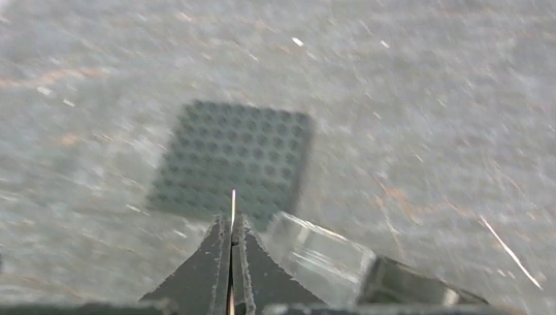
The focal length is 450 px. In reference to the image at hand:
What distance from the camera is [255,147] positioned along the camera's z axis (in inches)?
17.57

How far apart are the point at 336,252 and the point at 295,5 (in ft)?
1.05

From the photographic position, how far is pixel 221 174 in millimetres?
434

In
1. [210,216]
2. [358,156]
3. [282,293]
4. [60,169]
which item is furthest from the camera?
[60,169]

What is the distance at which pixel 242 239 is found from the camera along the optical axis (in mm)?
118

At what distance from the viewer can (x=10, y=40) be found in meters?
0.60

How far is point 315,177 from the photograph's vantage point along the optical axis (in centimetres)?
44.1

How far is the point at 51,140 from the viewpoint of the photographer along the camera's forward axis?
50.1 centimetres

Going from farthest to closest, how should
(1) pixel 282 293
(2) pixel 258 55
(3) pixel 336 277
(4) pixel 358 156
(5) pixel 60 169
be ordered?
(2) pixel 258 55 > (5) pixel 60 169 > (4) pixel 358 156 > (3) pixel 336 277 > (1) pixel 282 293

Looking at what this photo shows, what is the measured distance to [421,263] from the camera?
389 mm

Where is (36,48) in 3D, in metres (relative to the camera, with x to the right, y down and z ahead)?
(-0.329, -0.150, 0.583)

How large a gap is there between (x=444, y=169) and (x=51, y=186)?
1.333 feet

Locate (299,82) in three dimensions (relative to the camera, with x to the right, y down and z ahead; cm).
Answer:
(2.3, -8.3, 50.2)

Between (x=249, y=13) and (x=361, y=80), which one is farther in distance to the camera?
(x=249, y=13)

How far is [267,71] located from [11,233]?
33.0 cm

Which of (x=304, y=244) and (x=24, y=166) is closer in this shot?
(x=304, y=244)

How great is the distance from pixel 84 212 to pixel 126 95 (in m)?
0.15

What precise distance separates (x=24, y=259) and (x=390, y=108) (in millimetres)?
405

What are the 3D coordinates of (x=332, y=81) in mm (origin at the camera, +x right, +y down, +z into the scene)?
(58, -83, 498)

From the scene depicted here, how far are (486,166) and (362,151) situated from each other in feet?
0.37

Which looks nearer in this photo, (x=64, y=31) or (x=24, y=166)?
(x=24, y=166)

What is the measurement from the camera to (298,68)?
0.51m

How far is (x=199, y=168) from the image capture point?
17.34 inches
